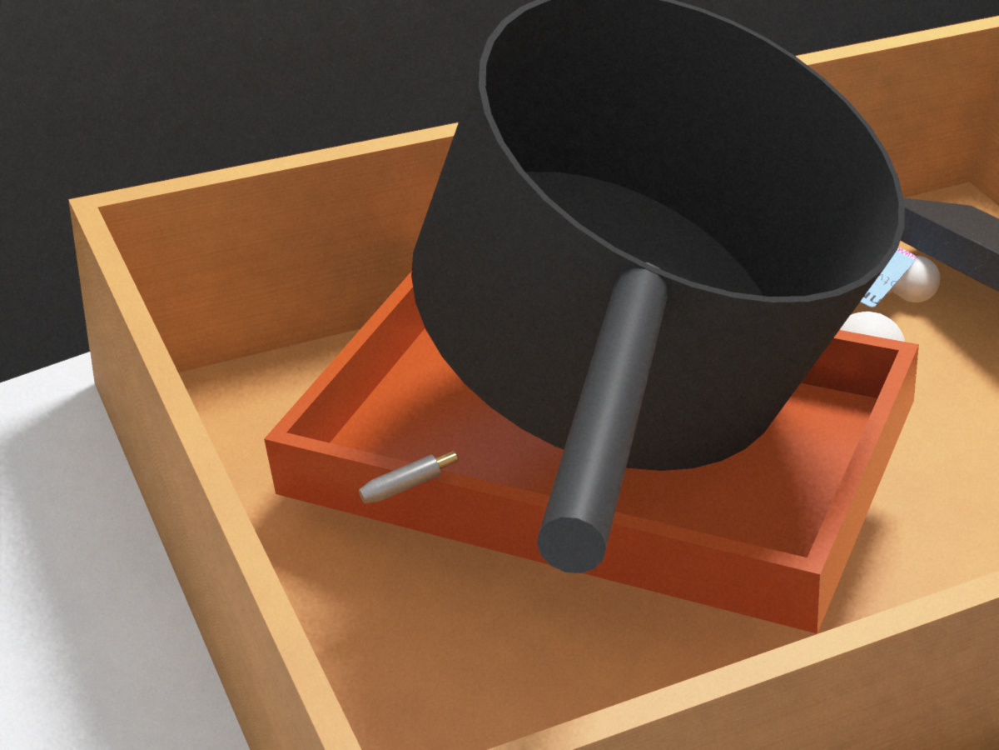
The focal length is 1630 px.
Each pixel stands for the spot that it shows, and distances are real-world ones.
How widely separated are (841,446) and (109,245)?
36.8cm

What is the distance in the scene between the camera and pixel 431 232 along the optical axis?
0.736 m

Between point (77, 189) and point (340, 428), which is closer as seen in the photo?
point (340, 428)

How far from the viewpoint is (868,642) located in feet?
2.020

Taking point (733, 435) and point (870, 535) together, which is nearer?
point (733, 435)

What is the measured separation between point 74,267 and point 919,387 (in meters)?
0.595

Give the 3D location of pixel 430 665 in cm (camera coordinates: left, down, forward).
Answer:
(3.2, 13.3, 74.7)

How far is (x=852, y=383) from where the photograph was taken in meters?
0.823

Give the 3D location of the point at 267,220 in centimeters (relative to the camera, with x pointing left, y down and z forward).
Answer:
(12.3, -8.2, 86.2)

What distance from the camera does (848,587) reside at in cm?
79.8

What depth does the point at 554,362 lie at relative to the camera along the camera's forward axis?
0.689 meters

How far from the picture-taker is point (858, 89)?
3.259 ft

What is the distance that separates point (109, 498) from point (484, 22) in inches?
22.65

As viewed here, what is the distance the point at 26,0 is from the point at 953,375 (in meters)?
0.611

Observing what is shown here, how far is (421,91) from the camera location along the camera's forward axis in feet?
4.121

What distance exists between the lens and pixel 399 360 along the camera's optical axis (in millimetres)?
881

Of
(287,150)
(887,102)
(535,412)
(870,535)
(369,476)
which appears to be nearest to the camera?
(535,412)
